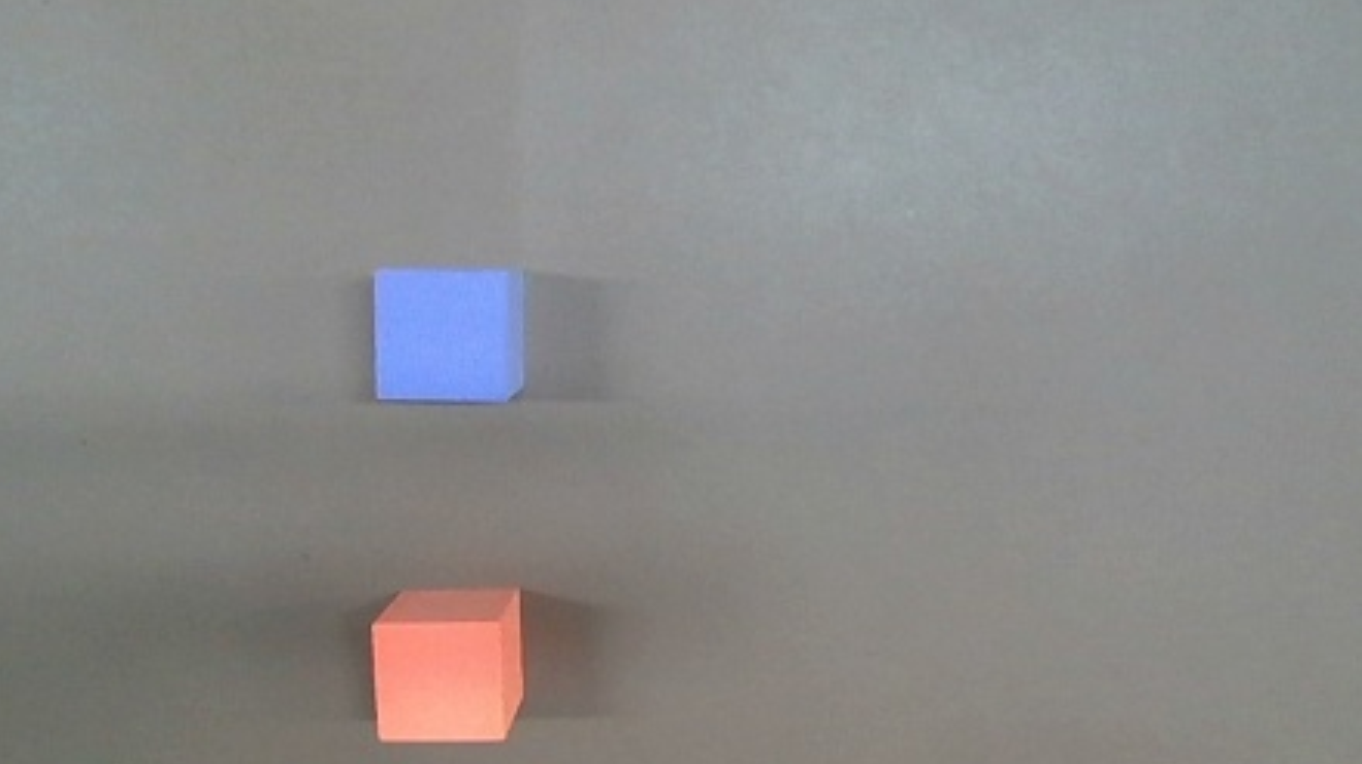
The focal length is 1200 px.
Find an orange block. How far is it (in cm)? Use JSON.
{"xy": [441, 641], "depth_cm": 57.3}
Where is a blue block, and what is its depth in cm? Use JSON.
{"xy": [447, 323], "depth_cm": 54.8}
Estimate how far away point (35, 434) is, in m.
0.616
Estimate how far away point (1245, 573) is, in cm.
62.6
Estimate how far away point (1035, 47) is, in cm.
58.2
